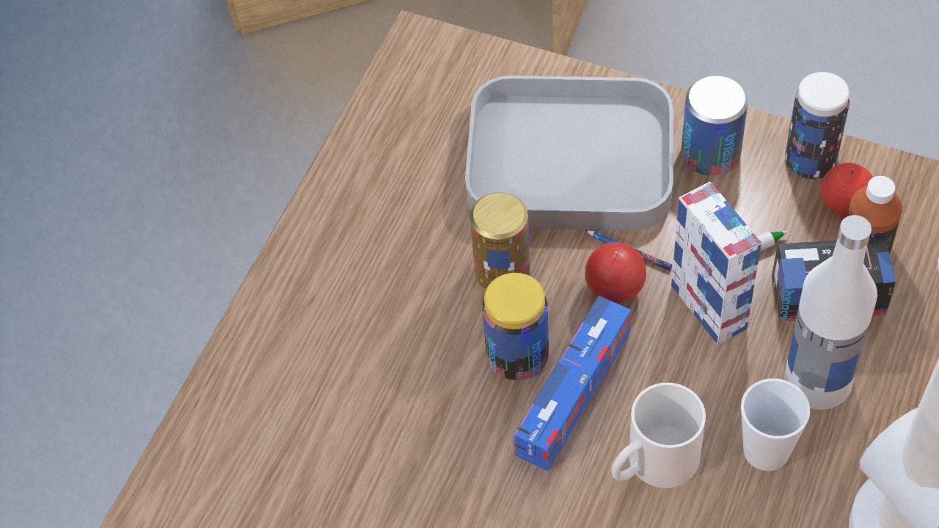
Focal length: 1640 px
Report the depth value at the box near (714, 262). Approximately 1.78 m.
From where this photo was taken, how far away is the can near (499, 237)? Approximately 1.85 m.
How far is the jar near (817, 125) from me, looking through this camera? Approximately 1.92 m.
